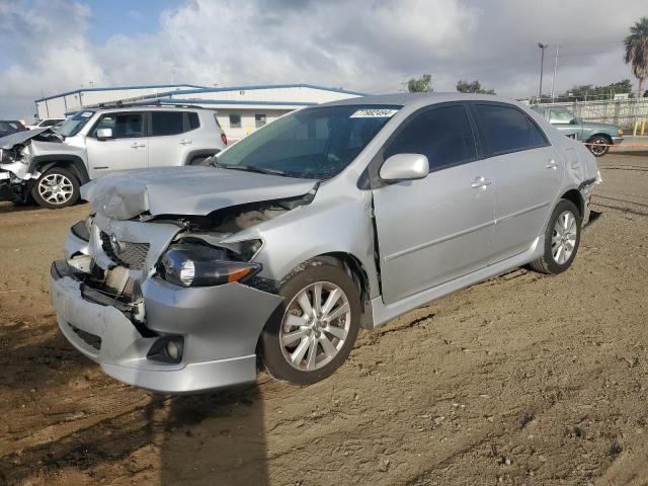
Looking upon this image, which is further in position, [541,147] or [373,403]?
[541,147]

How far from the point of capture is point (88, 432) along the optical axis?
272 centimetres

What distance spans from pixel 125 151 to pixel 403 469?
8784 mm

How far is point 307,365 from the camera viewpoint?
3.08 m

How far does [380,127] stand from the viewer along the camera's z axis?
3592mm

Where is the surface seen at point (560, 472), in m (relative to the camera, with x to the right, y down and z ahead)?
(1.10, 1.07, 2.38)

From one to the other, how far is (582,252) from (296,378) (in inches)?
170

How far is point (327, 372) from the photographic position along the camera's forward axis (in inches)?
125

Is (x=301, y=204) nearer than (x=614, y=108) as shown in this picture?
Yes

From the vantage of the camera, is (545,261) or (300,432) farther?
(545,261)

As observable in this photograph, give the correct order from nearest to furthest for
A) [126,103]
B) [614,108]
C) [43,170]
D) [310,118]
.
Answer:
[310,118]
[43,170]
[126,103]
[614,108]

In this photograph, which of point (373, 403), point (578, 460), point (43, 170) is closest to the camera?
point (578, 460)

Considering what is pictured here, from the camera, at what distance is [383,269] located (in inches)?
131

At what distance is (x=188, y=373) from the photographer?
8.54ft

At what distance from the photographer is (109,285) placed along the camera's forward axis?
3.07m

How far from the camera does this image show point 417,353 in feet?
11.7

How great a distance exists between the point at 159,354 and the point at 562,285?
3.80 meters

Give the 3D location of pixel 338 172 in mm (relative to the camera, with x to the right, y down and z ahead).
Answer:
(94, -452, 3289)

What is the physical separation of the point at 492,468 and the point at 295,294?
1.32 meters

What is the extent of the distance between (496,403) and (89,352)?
234 cm

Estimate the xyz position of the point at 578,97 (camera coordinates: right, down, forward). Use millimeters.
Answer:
(19846, -11324, 39875)

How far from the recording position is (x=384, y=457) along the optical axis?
2.51m

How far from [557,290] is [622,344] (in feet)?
3.72
